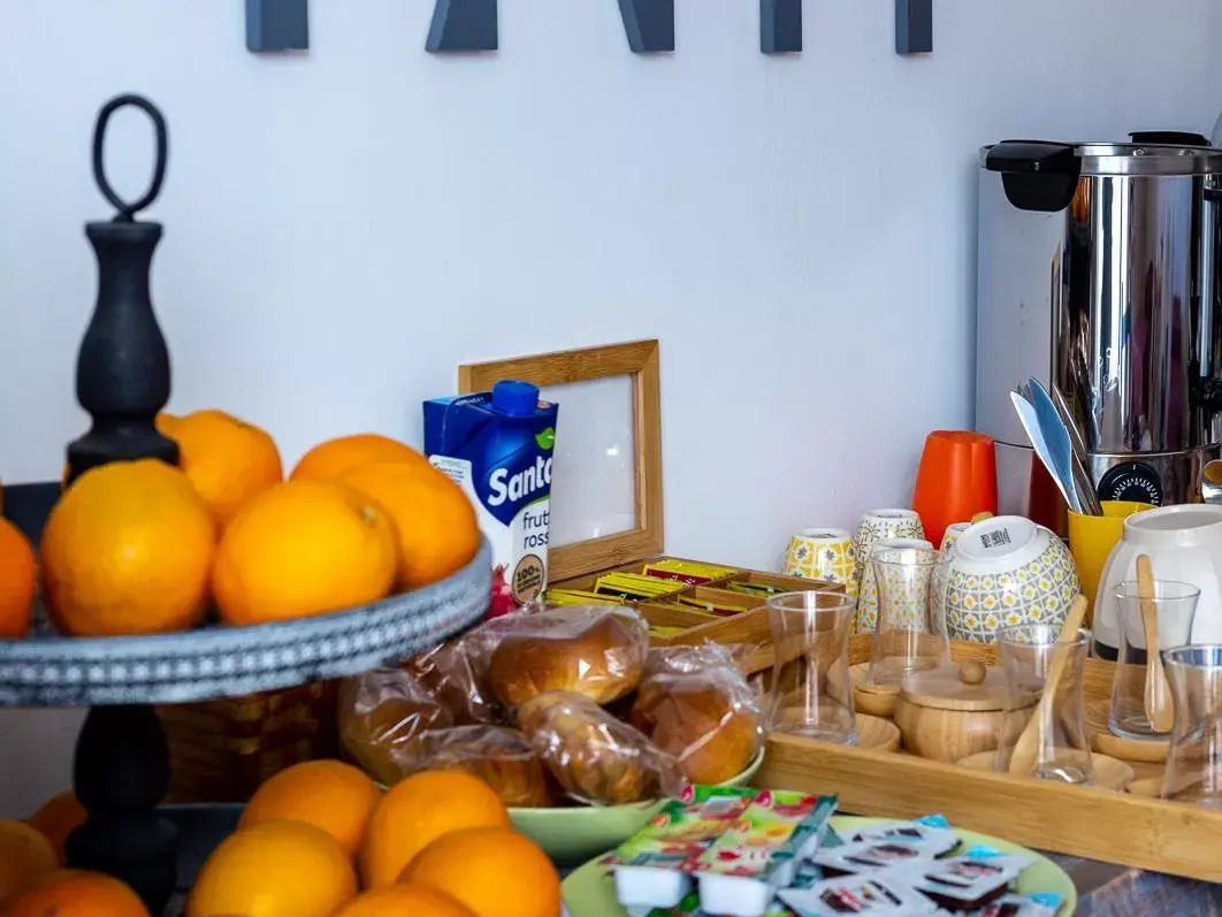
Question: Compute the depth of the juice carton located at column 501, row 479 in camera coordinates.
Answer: About 1799 mm

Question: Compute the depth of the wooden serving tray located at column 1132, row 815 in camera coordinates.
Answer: About 1637 mm

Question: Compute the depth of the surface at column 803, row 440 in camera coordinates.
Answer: About 2181 mm

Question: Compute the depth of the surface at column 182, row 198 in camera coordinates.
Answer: About 1667 mm

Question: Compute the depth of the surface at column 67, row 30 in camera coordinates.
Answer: About 1590 mm

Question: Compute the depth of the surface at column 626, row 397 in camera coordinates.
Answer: About 2005 mm

